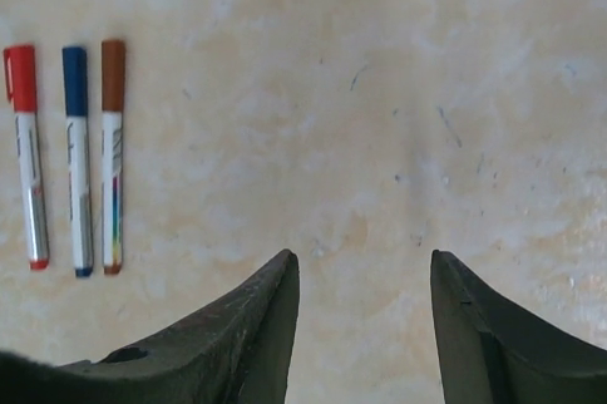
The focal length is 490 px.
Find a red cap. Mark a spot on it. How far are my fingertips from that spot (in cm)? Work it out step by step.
Where the fingertips would meet: at (366, 259), depth ≈ 14.9 cm
Red cap: at (20, 57), depth ≈ 29.2 cm
Forward = object depth - fingertip depth = 29.2 - 14.9 = 14.3 cm
Right of the fingertips ≈ -21.2 cm
Down from the fingertips ≈ -10.1 cm
Distance = √(forward² + right² + down²) = √(14.3² + (-21.2)² + (-10.1)²) = 27.5 cm
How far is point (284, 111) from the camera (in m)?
0.275
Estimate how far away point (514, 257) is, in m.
0.261
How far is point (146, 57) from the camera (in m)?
0.287
